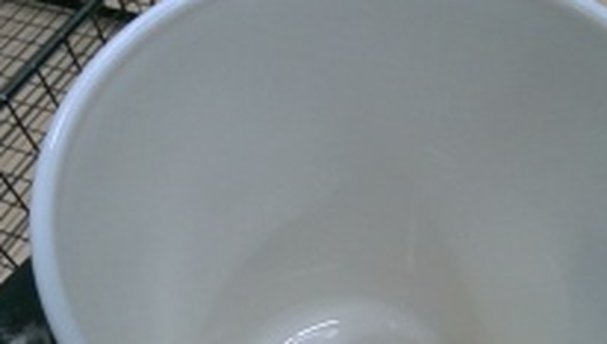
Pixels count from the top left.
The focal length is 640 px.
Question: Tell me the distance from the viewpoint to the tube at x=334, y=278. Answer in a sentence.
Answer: I can't answer that: there isn't a tube in the photo.

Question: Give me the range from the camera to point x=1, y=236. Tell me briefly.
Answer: 27 centimeters from the camera.

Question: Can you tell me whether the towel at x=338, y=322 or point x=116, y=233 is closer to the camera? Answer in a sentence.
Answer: I can't tell, because I don't see any towel.

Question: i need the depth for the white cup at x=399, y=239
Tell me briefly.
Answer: 12 centimeters.

